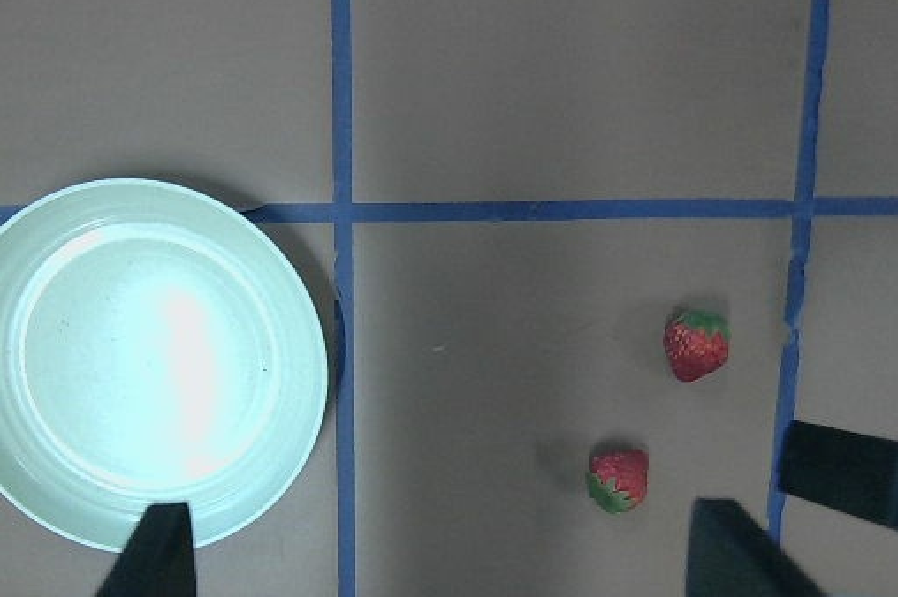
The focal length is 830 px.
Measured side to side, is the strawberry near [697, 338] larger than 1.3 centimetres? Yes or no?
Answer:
yes
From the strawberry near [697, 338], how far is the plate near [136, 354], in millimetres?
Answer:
288 millimetres
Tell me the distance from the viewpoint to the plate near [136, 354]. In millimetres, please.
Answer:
440 millimetres
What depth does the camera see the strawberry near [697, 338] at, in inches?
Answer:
16.2 inches
